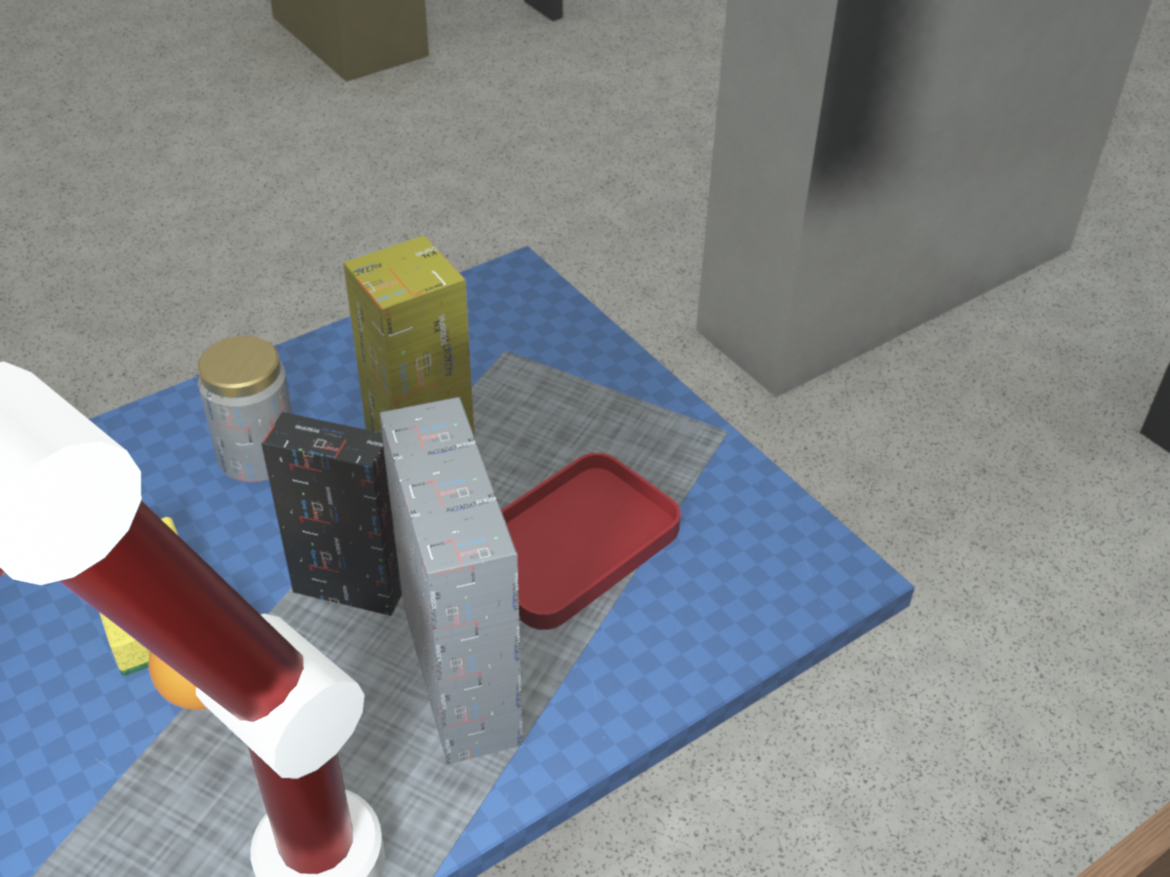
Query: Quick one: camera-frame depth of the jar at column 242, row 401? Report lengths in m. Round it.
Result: 1.1 metres.
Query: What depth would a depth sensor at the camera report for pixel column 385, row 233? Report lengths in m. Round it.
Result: 2.8 metres.
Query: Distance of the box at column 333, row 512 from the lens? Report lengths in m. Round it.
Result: 1.0 metres.
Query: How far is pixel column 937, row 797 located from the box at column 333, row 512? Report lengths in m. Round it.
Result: 1.1 metres.
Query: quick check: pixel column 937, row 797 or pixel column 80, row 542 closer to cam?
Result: Pixel column 80, row 542.
